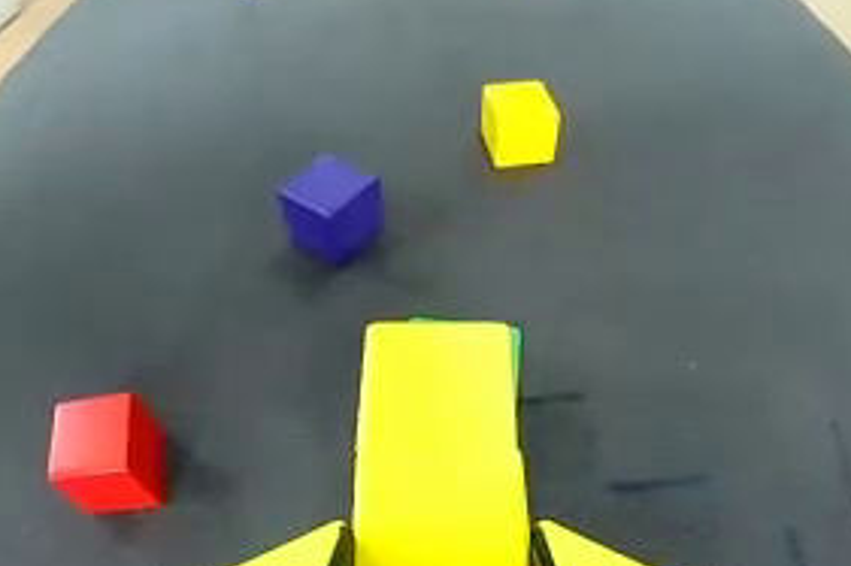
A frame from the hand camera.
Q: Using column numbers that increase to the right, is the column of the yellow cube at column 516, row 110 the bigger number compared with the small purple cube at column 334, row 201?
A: yes
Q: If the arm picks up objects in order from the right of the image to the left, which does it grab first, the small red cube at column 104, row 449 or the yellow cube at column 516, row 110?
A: the yellow cube
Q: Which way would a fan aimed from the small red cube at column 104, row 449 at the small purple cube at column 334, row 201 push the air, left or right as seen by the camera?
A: right
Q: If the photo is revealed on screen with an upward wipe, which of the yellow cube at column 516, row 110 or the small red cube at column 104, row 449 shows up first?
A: the small red cube
